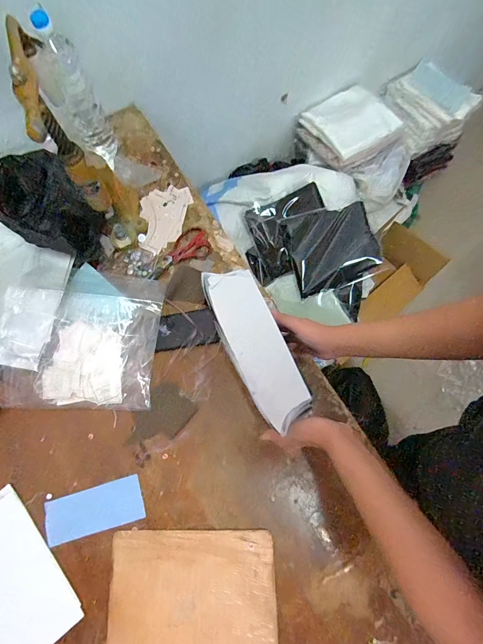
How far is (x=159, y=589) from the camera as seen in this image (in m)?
0.485

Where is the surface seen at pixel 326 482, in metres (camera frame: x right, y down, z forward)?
(0.159, 0.306, 0.555)

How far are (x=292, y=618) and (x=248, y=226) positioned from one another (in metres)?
1.050

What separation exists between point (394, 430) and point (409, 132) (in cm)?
117.8

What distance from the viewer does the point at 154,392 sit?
61.1 cm

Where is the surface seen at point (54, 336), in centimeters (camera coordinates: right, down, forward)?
(-38.4, 3.6, 62.3)

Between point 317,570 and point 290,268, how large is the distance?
0.881 metres

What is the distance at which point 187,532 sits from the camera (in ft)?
1.686

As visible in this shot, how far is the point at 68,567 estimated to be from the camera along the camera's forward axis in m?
0.494

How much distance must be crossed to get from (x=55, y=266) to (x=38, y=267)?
4.0cm

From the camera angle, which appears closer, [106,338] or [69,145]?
[69,145]

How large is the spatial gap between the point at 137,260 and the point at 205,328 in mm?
235

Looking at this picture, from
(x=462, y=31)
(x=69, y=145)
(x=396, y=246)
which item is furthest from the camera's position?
(x=462, y=31)

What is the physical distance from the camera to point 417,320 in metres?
0.464

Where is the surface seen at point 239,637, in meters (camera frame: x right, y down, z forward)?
(-0.002, 0.534, 0.457)

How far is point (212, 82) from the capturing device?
3.777ft

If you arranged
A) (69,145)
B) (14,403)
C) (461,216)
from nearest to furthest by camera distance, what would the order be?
(69,145) → (14,403) → (461,216)

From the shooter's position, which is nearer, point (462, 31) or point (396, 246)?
point (396, 246)

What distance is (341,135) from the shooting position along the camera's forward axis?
4.319 ft

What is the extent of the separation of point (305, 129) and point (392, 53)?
42.3cm

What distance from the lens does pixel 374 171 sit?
4.264 feet

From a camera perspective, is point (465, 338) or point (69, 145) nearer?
point (465, 338)

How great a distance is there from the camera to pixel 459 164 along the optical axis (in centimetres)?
163.5
